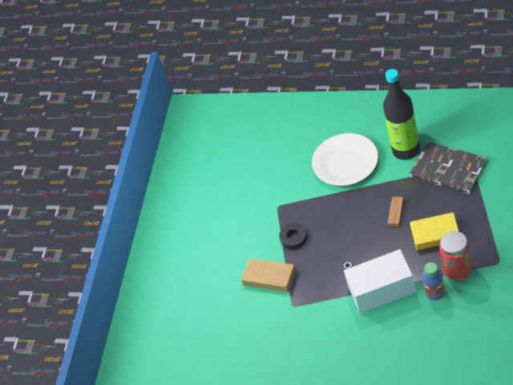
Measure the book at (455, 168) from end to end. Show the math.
Real size ≈ 17.2 cm
Edge pixels: (418, 158), (479, 175)
Apparent size = √((479 - 418)² + (175 - 158)²) = 63 px
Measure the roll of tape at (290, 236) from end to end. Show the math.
Real size ≈ 7.2 cm
Edge pixels: (279, 236), (306, 236)
Apparent size = 306 - 279 = 27 px
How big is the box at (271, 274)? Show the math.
Real size ≈ 12.8 cm
Edge pixels: (244, 271), (292, 278)
Apparent size = √((292 - 244)² + (278 - 271)²) = 49 px
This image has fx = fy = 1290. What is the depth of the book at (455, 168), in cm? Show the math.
Depth = focal length × real size / apparent size = 1290 × 17.2 / 63 = 352.2 cm
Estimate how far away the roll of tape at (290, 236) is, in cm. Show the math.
Depth = focal length × real size / apparent size = 1290 × 7.2 / 27 = 344.0 cm
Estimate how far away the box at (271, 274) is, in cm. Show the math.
Depth = focal length × real size / apparent size = 1290 × 12.8 / 49 = 337.0 cm
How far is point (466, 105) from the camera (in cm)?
351.9
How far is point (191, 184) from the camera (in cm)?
355.3
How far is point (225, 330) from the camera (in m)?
3.236
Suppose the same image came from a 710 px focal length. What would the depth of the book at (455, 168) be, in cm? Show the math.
Depth = focal length × real size / apparent size = 710 × 17.2 / 63 = 193.8 cm
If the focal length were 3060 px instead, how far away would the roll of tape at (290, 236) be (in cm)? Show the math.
Depth = focal length × real size / apparent size = 3060 × 7.2 / 27 = 816.0 cm
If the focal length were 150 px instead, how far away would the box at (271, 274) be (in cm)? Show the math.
Depth = focal length × real size / apparent size = 150 × 12.8 / 49 = 39.2 cm
